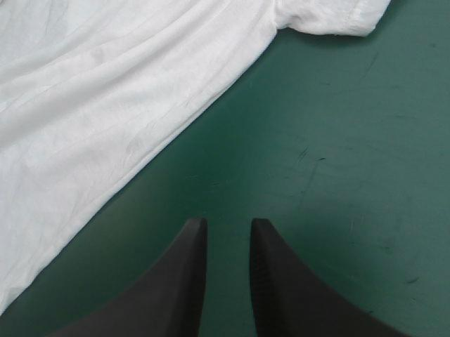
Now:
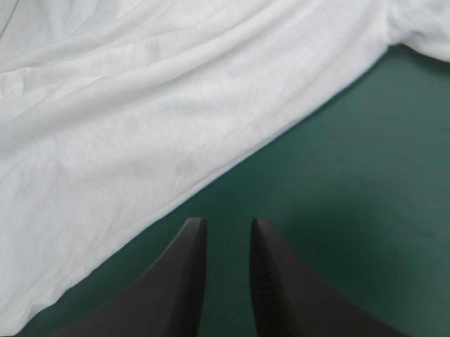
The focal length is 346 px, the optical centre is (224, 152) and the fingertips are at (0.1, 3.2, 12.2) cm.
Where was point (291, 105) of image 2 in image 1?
[212, 83]
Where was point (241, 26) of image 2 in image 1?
[168, 27]
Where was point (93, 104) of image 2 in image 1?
[50, 108]
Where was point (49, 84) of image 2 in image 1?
[9, 98]
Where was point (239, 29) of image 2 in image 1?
[167, 30]
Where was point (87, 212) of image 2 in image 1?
[52, 200]
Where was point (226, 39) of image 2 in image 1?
[157, 39]
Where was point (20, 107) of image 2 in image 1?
out of view
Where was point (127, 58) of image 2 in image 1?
[76, 66]
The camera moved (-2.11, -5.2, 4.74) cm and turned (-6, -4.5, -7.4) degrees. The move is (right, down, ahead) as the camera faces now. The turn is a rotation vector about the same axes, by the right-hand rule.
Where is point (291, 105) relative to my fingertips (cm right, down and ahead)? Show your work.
Same point in image 1: (212, 83)
Lens distortion: small
With the camera's turn undone = (212, 83) rotated by (6, 4.5, 7.4) degrees = (251, 45)
Parallax in y = 45 − 105 = -60 px
Pixels from centre = 45 − 152 = -107 px
Depth = (focal length × move down − pixels from centre × move ahead) / parallax = (346 × (-5.2) − (-107) × 4.74) / (-60) = (-1799.2 − (-507.18)) / (-60) = -1292.02 / (-60) = 21.5 cm
Right of the camera = (x − centre x) × depth / focal length = (291 − 224) × 21.5 / 346 = 4.2 cm
Down from the camera = (y − centre y) × depth / focal length = (105 − 152) × 21.5 / 346 = -2.9 cm
From the fingertips = (right, down, depth) − fingertips = (4.2, -2.9, 21.5) − (0.1, 3.2, 12.2) = (4.1, -6.1, 9.3) cm
Is that point where the fingertips would close? no
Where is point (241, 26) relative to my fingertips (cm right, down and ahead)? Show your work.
Same point in image 1: (168, 27)
Lens distortion: small
With the camera's turn undone = (168, 27) rotated by (6, 4.5, 7.4) degrees = (213, -19)
Parallax in y = -19 − 26 = -45 px
Pixels from centre = -19 − 152 = -171 px
Depth = (focal length × move down − pixels from centre × move ahead) / parallax = (346 × (-5.2) − (-171) × 4.74) / (-45) = (-1799.2 − (-810.54)) / (-45) = -988.66 / (-45) = 22.0 cm
Right of the camera = (x − centre x) × depth / focal length = (241 − 224) × 22.0 / 346 = 1.1 cm
Down from the camera = (y − centre y) × depth / focal length = (26 − 152) × 22.0 / 346 = -8.0 cm
From the fingertips = (right, down, depth) − fingertips = (1.1, -8.0, 22.0) − (0.1, 3.2, 12.2) = (1.0, -11.2, 9.8) cm
Is that point where the fingertips would close? no
